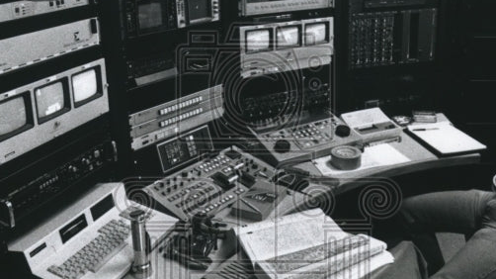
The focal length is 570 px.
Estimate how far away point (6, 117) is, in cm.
159.3
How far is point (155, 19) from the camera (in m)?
1.92
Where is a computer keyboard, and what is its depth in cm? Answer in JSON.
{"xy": [86, 245], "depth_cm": 167.0}
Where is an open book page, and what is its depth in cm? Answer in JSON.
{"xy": [306, 258], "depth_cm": 159.5}
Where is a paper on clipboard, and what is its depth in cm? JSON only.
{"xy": [445, 139], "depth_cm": 222.4}
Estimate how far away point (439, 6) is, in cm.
221.2
